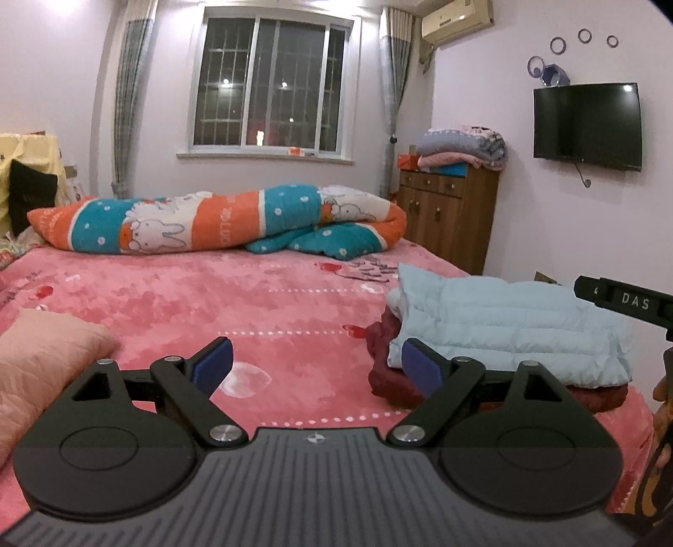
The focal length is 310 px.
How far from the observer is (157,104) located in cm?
188.5

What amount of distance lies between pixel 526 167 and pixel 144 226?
1.79 meters

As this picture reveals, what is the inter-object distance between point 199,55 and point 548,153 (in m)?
2.47

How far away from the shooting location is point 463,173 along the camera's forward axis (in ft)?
5.07

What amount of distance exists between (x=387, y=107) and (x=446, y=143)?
2.735 feet

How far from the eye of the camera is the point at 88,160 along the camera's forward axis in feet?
5.73

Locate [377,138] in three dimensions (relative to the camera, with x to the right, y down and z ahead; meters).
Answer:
(0.464, -1.029, 2.305)

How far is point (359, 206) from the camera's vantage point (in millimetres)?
1014

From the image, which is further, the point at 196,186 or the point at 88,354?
the point at 196,186

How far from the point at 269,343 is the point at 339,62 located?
247.4 cm

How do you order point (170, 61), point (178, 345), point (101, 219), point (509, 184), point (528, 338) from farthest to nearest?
point (170, 61), point (509, 184), point (101, 219), point (178, 345), point (528, 338)

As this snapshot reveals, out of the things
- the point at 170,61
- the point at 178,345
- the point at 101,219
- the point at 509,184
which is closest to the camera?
the point at 178,345

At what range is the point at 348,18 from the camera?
193.5cm

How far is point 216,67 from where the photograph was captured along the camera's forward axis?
2013 mm

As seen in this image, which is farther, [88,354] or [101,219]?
[101,219]

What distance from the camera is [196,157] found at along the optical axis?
210.4 cm

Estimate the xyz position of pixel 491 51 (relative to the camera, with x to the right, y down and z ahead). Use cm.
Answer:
(111.6, -140.0, 141.3)

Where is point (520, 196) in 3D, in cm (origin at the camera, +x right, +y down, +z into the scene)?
(110.7, -38.5, 140.8)

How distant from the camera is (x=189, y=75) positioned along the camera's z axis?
187.6 cm

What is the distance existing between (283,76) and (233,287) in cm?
214.3

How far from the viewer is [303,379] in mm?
417

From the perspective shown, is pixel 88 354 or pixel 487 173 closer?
pixel 88 354

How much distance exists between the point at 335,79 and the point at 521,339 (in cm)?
250.0
